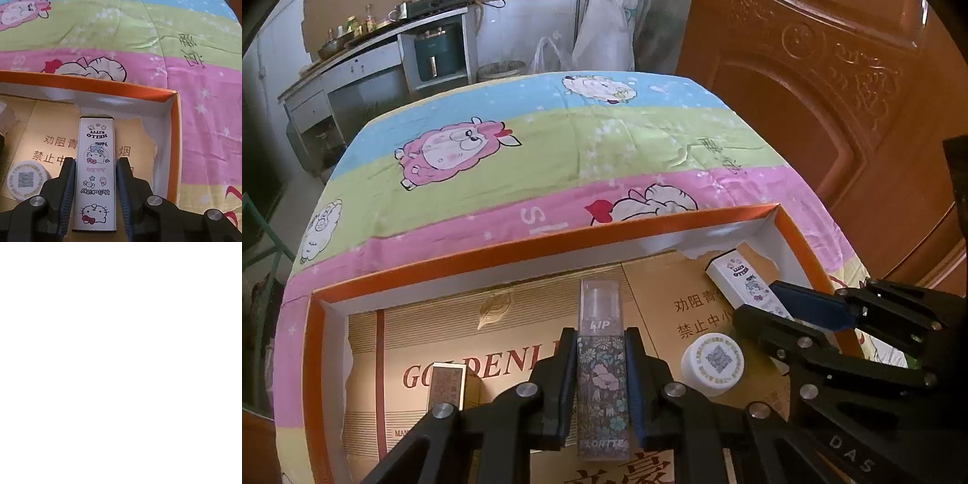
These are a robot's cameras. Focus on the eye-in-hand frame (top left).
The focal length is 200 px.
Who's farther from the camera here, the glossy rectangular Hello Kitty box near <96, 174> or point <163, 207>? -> The glossy rectangular Hello Kitty box near <96, 174>
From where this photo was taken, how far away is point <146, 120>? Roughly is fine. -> 15 cm
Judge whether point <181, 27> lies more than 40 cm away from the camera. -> No
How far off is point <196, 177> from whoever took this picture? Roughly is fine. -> 14 cm
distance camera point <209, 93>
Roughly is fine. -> 18 cm
